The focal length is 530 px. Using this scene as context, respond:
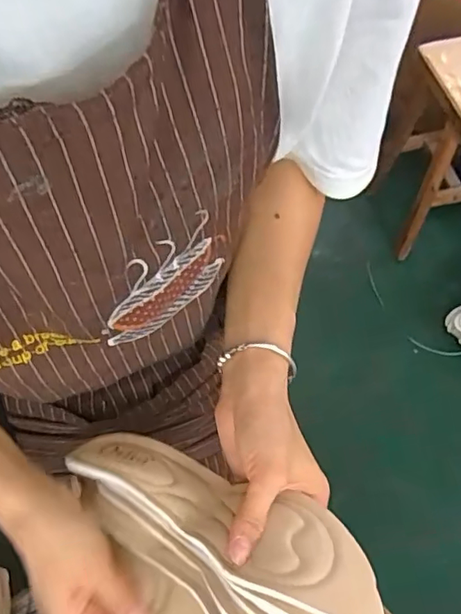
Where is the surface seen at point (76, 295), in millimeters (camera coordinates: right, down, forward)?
(-70, -1, 249)

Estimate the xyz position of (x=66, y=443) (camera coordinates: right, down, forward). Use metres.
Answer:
(-0.138, 0.119, 0.428)

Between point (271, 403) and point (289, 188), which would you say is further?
point (289, 188)

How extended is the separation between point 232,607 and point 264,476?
8.0 cm

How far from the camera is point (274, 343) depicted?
0.357 m

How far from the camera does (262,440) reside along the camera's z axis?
1.014 feet

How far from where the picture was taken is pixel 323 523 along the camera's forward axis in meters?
0.305

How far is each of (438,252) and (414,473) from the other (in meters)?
0.714

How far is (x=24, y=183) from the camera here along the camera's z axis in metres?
0.198

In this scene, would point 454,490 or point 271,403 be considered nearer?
point 271,403

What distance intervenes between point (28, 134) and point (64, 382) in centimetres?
17.9

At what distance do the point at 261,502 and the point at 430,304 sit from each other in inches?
57.57

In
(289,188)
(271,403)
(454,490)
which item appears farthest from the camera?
(454,490)

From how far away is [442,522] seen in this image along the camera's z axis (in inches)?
51.34

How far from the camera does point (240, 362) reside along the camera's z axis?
0.354 metres

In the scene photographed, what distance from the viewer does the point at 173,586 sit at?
31.3 cm

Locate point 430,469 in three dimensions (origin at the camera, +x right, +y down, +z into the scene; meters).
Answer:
(0.560, 0.463, 1.390)

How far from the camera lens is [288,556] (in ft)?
0.937

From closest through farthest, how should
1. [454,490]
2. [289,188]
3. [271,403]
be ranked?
[271,403] → [289,188] → [454,490]

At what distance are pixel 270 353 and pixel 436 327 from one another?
1.363 m

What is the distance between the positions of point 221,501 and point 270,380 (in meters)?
0.091

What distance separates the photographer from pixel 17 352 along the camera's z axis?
0.294 meters
